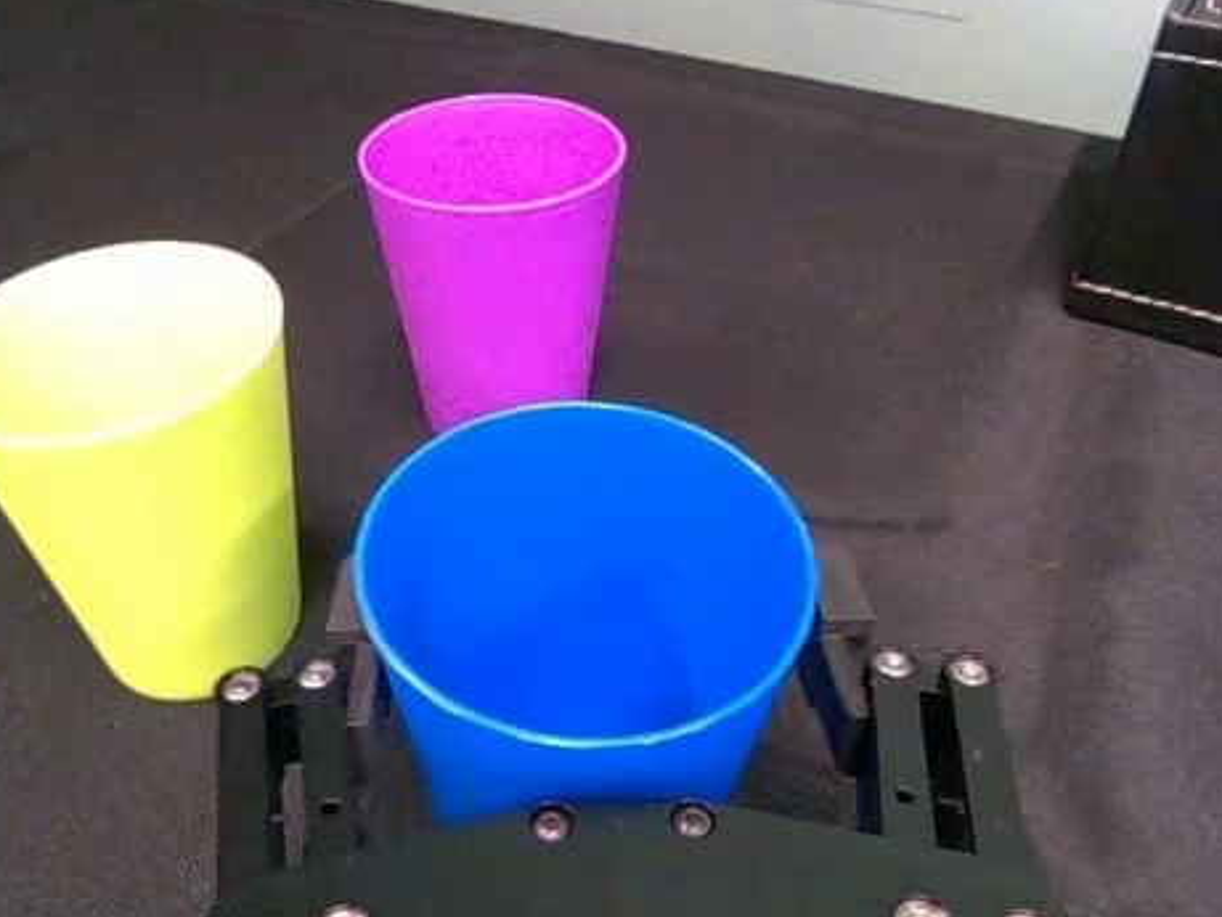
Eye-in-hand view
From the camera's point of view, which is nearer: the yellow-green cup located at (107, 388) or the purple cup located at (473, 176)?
The yellow-green cup.
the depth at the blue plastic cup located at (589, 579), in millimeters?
About 191 millimeters.
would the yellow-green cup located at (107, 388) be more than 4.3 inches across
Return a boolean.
False
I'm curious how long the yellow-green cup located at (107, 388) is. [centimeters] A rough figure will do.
About 9 centimeters.
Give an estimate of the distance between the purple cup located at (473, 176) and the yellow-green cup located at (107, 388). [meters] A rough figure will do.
About 0.11 meters.
